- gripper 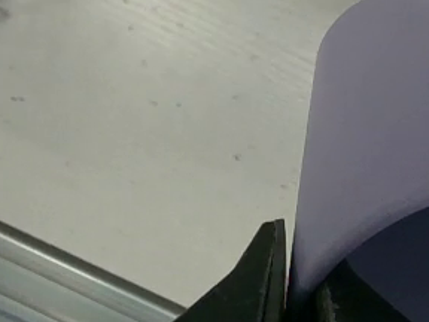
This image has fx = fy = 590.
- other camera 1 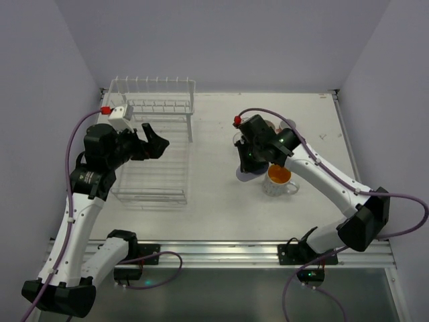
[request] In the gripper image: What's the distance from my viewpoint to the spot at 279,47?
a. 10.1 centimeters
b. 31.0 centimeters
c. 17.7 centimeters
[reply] b
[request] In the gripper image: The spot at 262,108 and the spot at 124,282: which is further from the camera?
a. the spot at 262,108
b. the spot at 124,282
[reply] b
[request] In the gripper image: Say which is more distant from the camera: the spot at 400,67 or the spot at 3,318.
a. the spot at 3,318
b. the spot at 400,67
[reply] a
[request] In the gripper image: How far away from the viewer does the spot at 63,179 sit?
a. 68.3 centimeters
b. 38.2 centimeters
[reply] b
